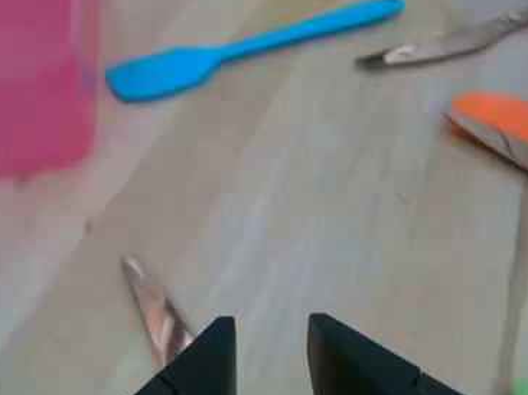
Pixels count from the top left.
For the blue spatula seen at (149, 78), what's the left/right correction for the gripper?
2.2 inches to the left
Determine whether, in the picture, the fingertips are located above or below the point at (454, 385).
above
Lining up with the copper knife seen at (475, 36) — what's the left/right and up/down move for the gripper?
6.1 inches to the right; 3.3 inches up
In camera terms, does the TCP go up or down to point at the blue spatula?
up
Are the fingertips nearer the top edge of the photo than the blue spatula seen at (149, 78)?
no
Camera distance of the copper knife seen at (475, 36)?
12.0 inches
